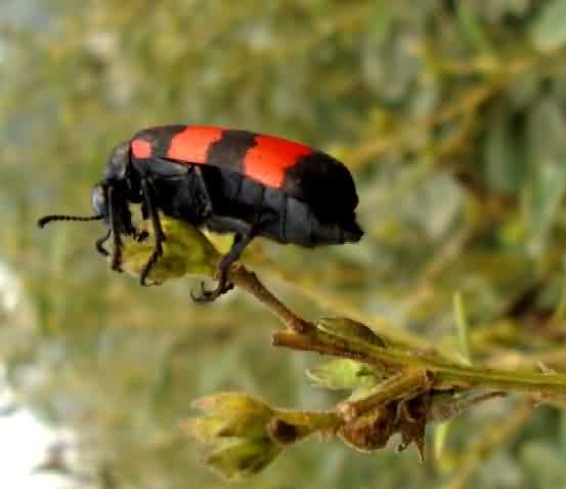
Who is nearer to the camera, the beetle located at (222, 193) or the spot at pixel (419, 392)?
the spot at pixel (419, 392)

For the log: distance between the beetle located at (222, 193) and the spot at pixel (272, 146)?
0.3 in

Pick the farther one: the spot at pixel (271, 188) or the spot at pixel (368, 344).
the spot at pixel (271, 188)

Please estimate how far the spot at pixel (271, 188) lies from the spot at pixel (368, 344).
1.0 in

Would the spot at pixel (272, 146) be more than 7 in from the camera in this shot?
no

